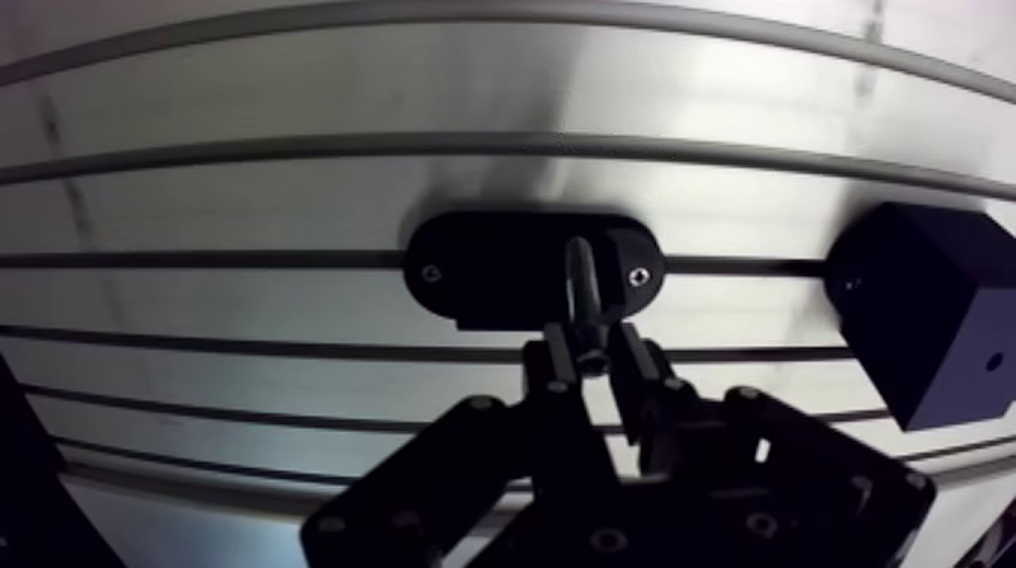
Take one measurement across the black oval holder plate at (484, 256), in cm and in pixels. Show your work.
Real size ≈ 10.3 cm
Edges: (404, 271), (664, 271)
Size in the image = 664 - 404 = 260 px
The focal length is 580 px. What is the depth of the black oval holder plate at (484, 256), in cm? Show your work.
Distance from the camera = focal length · real size / size in the image = 580 · 10.3 / 260 = 23.0 cm
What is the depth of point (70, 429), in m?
0.316
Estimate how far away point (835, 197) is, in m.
0.212
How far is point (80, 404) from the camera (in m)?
0.300
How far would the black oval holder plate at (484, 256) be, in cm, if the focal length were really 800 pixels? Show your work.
Distance from the camera = focal length · real size / size in the image = 800 · 10.3 / 260 = 31.7 cm
